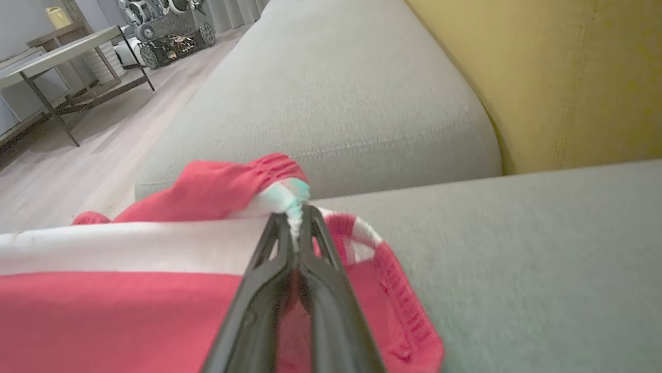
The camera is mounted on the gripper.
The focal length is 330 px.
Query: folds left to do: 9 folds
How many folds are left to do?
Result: 9 folds
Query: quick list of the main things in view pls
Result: gripper, cloth, sofa, cushion, table, wheeled robot, floor
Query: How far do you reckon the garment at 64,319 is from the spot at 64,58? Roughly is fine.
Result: 7 feet
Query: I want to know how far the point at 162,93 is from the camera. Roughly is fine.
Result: 7 feet
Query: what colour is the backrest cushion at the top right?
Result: mustard yellow
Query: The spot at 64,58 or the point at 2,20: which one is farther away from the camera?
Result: The point at 2,20
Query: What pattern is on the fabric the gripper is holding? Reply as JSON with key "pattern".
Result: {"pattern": "wide stripes"}
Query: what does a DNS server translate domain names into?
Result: IP addresses
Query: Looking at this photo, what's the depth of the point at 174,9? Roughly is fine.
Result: 9 feet
